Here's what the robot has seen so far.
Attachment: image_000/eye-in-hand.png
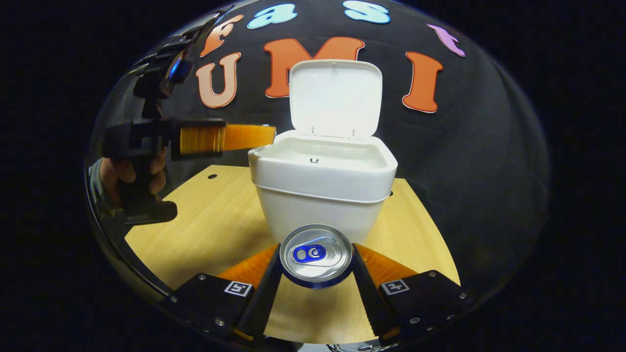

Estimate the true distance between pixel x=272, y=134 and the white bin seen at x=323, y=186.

8.7 cm

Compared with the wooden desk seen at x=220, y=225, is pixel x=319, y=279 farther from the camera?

Nope

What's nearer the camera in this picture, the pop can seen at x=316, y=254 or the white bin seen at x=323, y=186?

The pop can

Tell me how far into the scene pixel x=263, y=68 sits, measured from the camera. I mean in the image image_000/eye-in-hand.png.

41.3 cm

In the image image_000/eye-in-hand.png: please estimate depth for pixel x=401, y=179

65.6 cm

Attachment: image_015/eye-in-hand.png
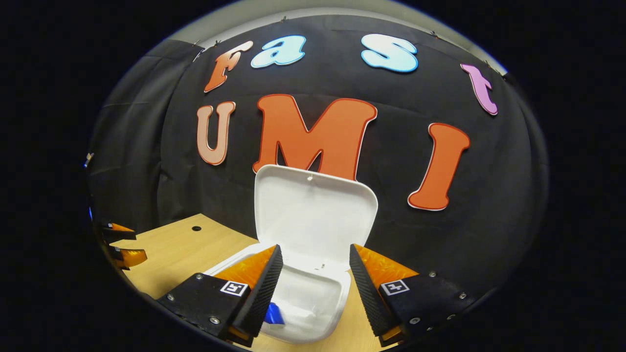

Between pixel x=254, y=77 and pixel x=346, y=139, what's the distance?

41.1 cm

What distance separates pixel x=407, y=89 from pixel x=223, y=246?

93.9 cm

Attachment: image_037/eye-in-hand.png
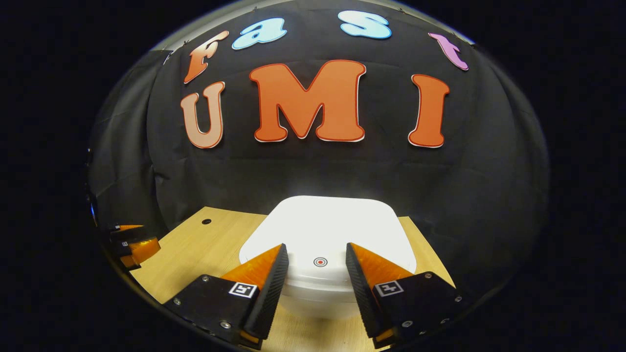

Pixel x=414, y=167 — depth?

46.5 cm

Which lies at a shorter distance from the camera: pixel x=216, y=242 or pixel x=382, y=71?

Pixel x=382, y=71

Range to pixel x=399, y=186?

51.6 cm

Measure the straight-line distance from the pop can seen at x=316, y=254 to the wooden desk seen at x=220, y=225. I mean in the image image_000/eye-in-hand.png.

44.4 cm

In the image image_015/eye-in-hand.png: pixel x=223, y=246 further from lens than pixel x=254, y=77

Yep

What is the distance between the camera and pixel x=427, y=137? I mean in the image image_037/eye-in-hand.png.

40.1 cm

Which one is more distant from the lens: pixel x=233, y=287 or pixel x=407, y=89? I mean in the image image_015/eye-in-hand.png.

Pixel x=407, y=89

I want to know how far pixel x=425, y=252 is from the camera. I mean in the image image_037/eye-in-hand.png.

39.3 cm

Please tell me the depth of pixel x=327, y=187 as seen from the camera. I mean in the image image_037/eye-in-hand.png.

55.6 cm

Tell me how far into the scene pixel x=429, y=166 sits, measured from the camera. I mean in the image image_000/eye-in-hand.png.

56.3 cm

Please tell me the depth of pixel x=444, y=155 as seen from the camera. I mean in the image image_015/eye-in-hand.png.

32.0 cm

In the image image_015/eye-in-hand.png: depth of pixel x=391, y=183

39.7 cm

